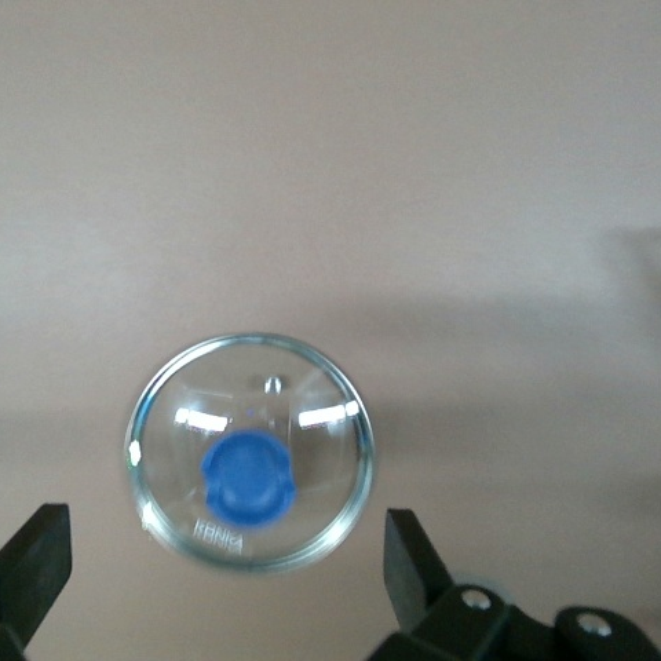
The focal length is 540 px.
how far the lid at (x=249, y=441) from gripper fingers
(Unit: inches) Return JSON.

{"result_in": 6.4}

